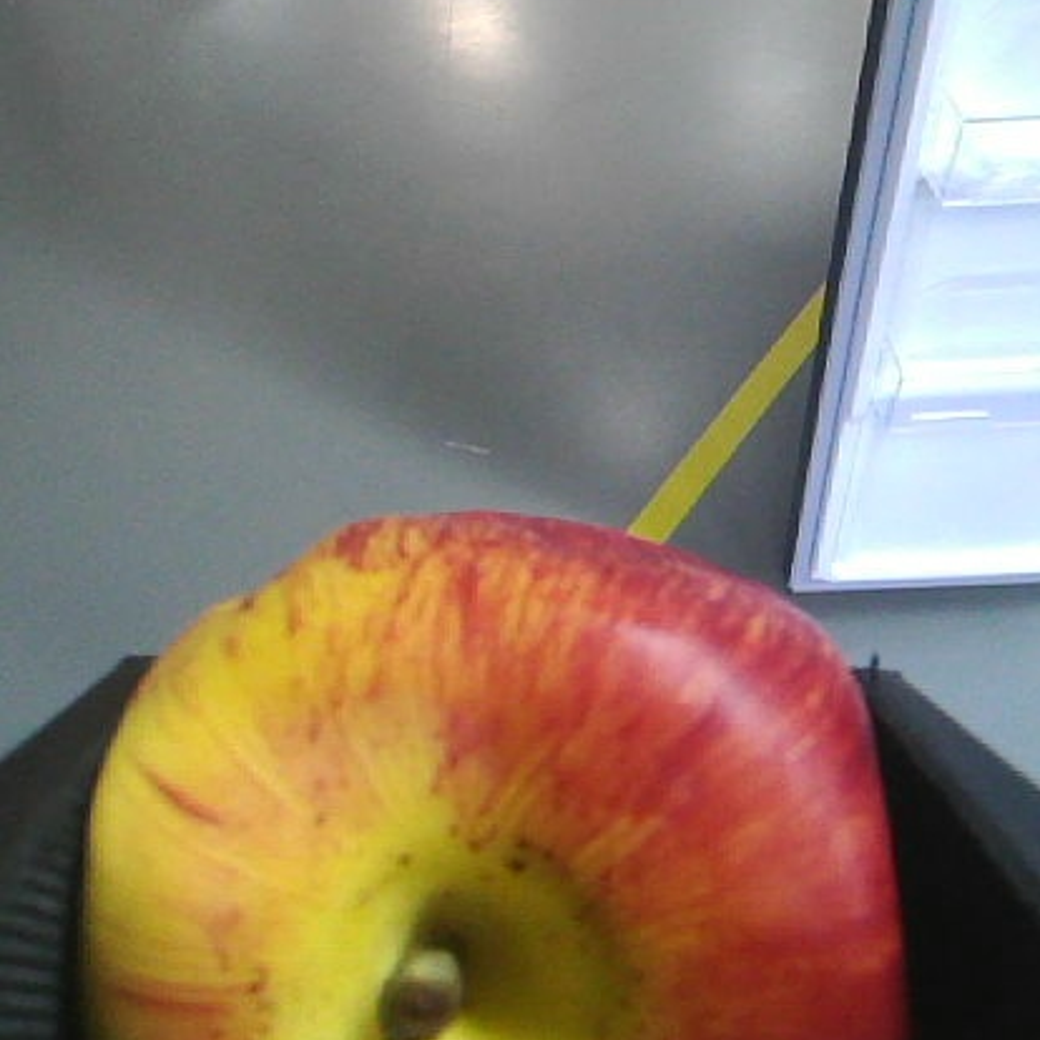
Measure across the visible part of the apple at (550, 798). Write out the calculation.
Real span: about 5.9 cm
Endpoints: (94, 798), (882, 798)
Span in pixels = 882 - 94 = 788 px
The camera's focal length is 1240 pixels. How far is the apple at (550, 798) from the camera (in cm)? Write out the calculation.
Depth = focal length * real span / span in pixels = 1240 * 5.9 / 788 = 9.3 cm
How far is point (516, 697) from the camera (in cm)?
9.2
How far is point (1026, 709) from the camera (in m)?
1.459
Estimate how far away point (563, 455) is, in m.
1.793
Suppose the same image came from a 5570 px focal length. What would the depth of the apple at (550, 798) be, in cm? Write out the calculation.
Depth = focal length * real span / span in pixels = 5570 * 5.9 / 788 = 41.7 cm
